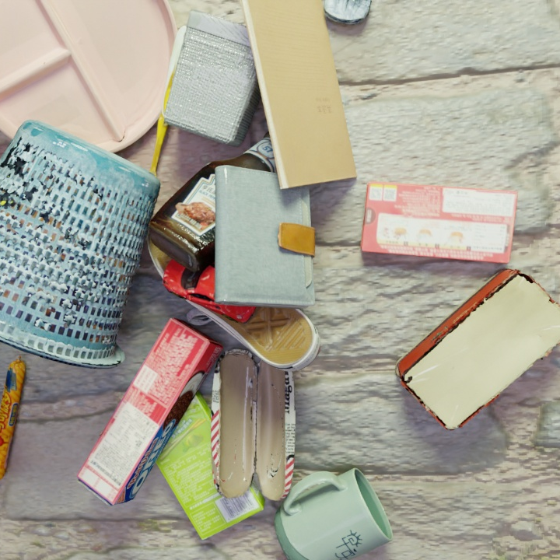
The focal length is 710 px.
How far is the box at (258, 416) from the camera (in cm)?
77.4
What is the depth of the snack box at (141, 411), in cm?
78.5
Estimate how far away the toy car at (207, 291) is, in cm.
71.4
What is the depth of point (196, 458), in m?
0.811
